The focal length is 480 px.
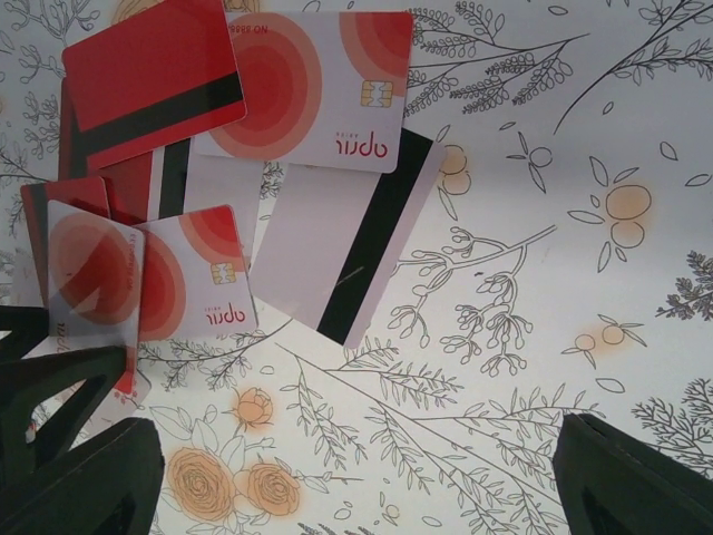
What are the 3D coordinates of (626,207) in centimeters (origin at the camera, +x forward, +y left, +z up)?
(15.1, -8.5, 1.9)

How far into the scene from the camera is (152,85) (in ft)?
0.65

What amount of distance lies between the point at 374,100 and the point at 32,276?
198 mm

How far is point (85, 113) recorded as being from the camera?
0.21 meters

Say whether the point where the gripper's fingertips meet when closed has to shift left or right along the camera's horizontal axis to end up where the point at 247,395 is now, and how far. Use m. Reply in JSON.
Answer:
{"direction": "left", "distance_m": 0.050}

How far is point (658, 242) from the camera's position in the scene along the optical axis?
0.490 feet

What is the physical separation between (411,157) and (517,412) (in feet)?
0.33

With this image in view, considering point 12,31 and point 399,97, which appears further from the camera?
point 12,31

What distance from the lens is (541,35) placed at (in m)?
0.15

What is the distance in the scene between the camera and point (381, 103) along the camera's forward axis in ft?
0.56

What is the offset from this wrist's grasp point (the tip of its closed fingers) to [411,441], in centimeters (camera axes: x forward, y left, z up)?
(9.4, -2.1, -3.4)

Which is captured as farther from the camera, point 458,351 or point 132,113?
point 132,113

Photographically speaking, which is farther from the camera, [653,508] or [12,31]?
[12,31]

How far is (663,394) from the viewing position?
0.16 meters

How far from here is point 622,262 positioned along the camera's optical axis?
15.4 cm

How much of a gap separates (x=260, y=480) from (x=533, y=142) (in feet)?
0.60

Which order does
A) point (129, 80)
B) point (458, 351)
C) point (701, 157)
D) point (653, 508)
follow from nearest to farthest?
1. point (653, 508)
2. point (701, 157)
3. point (458, 351)
4. point (129, 80)

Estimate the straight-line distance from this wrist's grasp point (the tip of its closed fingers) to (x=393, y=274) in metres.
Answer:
0.09

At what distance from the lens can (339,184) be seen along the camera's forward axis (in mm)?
181

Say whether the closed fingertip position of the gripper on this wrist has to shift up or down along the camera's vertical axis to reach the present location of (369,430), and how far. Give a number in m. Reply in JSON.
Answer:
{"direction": "down", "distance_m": 0.032}

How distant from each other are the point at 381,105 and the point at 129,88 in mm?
112

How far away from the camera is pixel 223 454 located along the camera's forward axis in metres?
0.22

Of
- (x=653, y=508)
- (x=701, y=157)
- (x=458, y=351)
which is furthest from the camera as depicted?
(x=458, y=351)

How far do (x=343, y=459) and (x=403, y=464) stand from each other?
0.086ft

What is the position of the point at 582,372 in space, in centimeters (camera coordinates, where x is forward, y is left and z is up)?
(16.4, -7.7, -3.6)

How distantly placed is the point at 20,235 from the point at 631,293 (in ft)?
0.90

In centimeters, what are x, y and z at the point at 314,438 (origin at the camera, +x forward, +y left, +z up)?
(20.4, 1.8, -7.3)
